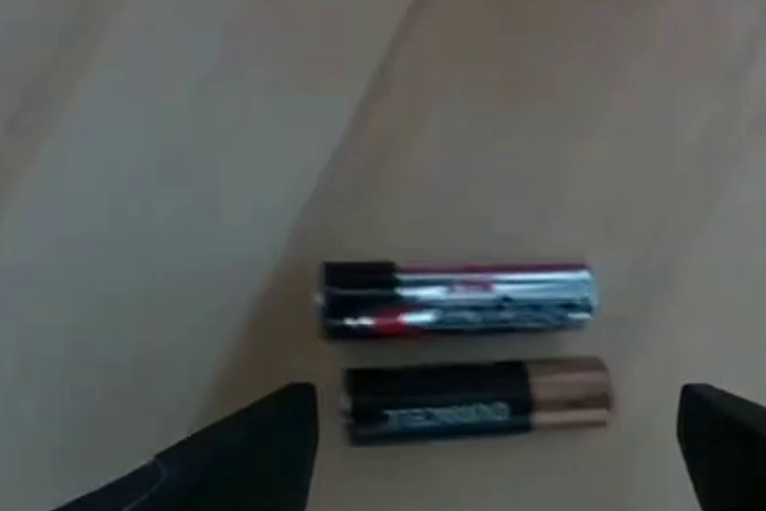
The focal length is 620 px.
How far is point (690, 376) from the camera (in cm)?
13.1
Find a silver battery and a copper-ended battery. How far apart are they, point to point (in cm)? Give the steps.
Silver battery: pixel (460, 298), depth ≈ 10.9 cm
Copper-ended battery: pixel (479, 401), depth ≈ 10.9 cm
Difference in the image plane ≈ 1.8 cm
Depth difference = 10.9 - 10.9 = 0.0 cm
Straight-line distance = sqrt(difference in the image plane^2 + depth difference^2) = sqrt(1.8^2 + 0.0^2) = 1.8 cm
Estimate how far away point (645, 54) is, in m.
0.130
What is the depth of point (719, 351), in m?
0.132
